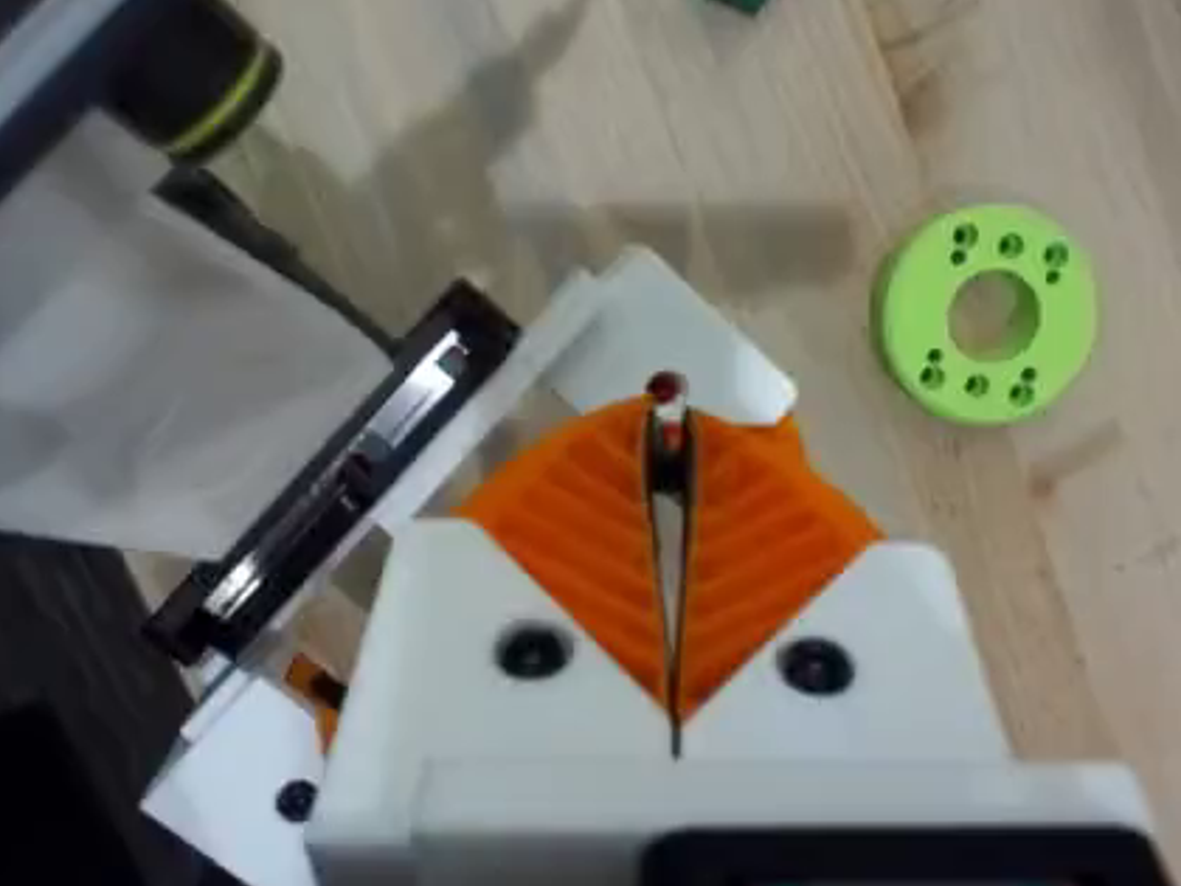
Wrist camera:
Prompt: For my lab report, what is the width of the green disc?
Response: 9 cm

Prompt: How far away from the viewer does the green disc sit?
Response: 41 cm

